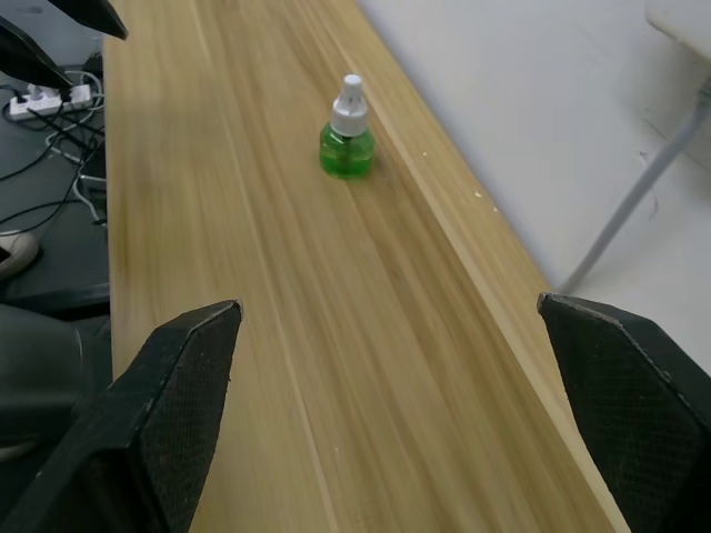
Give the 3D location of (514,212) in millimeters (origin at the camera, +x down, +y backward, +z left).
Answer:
(-45, -385, -142)

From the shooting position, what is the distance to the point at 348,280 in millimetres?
330

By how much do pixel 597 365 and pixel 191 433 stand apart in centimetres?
7.3

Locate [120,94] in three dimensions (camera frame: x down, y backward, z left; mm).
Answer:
(-168, -427, 232)

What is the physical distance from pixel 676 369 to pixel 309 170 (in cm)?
35.5

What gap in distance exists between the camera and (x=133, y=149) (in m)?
0.389

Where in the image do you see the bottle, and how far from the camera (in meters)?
[347, 139], 0.361 meters

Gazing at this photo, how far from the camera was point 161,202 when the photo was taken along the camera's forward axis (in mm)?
357

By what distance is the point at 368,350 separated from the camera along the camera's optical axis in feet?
0.981

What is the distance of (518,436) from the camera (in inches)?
10.80

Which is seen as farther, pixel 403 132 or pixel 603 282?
pixel 403 132

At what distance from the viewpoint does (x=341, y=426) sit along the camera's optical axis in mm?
269

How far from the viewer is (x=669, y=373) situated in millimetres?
65

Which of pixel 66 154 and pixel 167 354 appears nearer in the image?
pixel 167 354

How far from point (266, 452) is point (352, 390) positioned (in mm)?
65

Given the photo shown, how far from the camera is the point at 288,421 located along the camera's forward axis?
10.59 inches

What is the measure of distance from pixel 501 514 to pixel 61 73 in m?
0.374

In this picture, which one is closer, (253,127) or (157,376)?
(157,376)
